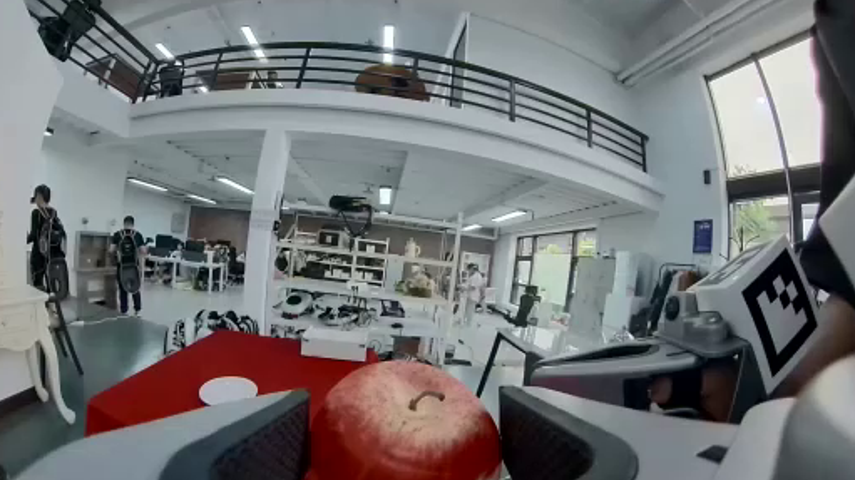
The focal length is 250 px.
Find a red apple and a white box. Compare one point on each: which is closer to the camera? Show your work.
Red apple: pixel (395, 469), depth ≈ 6.0 cm
White box: pixel (328, 343), depth ≈ 90.5 cm
Comparison: 6.0 < 90.5
Closer to the camera: red apple
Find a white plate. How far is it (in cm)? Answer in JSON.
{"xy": [216, 392], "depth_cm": 54.5}
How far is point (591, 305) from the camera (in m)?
3.81
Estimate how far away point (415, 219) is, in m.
2.67
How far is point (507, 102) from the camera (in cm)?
280.4
